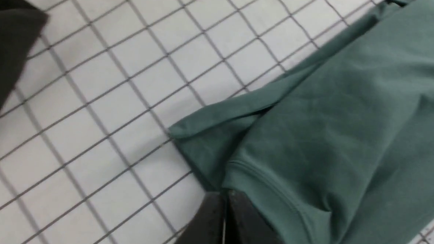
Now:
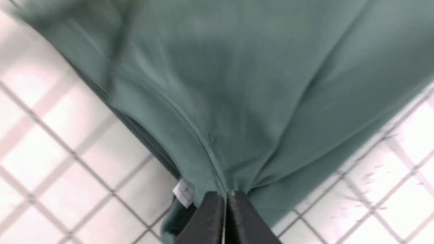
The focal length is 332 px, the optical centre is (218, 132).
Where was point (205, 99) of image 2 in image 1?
[292, 192]
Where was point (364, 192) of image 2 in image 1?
out of view
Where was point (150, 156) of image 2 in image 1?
hidden
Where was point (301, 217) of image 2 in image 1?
out of view
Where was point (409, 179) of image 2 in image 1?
out of view
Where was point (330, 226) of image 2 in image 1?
out of view
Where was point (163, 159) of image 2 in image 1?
hidden
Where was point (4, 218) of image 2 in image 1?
out of view
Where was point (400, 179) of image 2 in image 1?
out of view
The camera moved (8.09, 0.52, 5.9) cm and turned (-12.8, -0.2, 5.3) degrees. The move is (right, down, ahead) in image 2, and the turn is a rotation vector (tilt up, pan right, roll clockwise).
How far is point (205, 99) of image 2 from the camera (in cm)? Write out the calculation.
In image 1: (292, 192)
Lens distortion: small
With the camera's turn undone = (292, 192) rotated by (12.8, 0.2, -5.3) degrees = (294, 110)
Parallax in x = 294 - 205 = 89 px
Pixels from centre = 294 - 218 = 76 px
Depth = (focal length * move right - pixels from centre * move ahead) / parallax = (332 * 8.09 - 76 * 5.9) / 89 = (2685.88 - 448.4) / 89 = 2237.48 / 89 = 25.1 cm
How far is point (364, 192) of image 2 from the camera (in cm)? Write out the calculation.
In image 1: out of view, so can't triangulate
Estimated depth: about 28.8 cm
